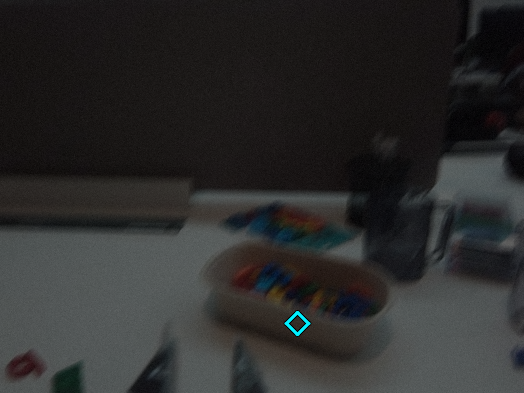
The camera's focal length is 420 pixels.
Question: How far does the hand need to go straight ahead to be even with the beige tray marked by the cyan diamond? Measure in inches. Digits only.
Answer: 7.7

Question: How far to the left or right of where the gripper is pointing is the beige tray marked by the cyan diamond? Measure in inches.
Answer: right: 2.1

